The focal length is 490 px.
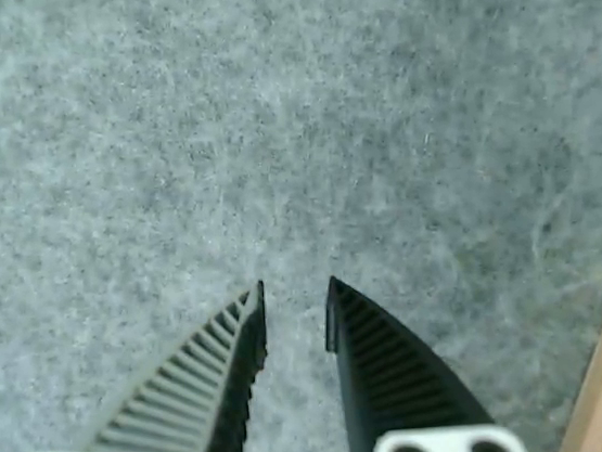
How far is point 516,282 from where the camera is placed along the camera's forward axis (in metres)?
0.147

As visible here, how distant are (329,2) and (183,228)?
0.075 metres

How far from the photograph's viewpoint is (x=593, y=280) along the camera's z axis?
0.485ft

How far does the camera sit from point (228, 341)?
0.103m

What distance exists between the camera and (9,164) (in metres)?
0.138

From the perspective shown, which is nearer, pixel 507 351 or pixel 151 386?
pixel 151 386

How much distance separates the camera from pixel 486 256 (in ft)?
0.477

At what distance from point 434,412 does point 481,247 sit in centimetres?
7.6

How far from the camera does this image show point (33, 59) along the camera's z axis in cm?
13.5

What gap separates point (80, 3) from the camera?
0.439 ft

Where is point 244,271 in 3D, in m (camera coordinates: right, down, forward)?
(-0.017, 0.013, 0.145)

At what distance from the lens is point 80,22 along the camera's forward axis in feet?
0.441

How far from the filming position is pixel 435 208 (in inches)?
5.63

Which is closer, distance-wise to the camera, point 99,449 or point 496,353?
point 99,449

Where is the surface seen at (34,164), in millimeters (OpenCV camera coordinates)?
(-74, -17, 138)

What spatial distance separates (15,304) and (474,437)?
5.16 inches

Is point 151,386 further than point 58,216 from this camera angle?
No

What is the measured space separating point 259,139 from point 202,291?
0.047 m

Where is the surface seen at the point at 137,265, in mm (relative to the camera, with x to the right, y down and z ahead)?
(-47, 11, 144)

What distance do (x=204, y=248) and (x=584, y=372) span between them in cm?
12.3

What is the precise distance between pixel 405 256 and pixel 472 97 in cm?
4.9
